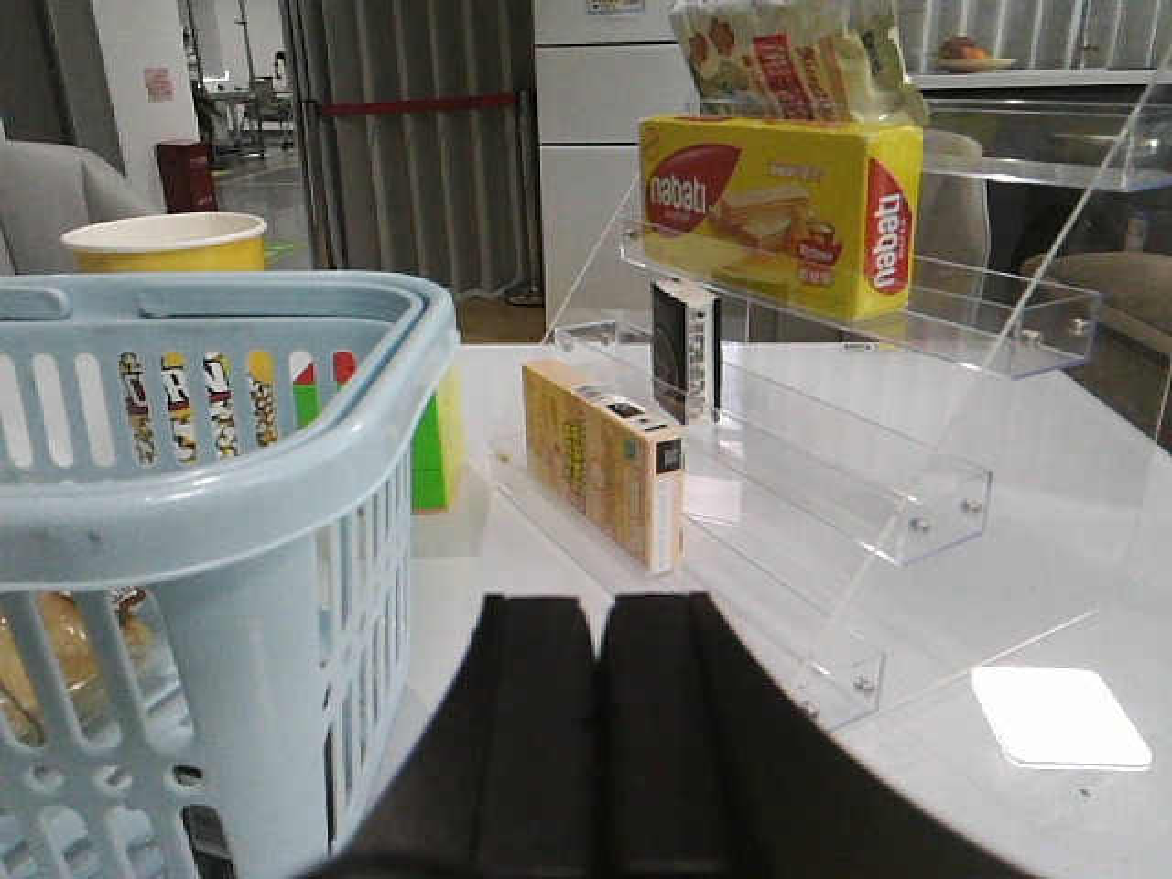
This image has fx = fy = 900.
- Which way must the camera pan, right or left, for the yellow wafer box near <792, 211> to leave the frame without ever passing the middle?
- left
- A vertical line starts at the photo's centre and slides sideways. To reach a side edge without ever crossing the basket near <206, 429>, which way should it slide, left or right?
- right
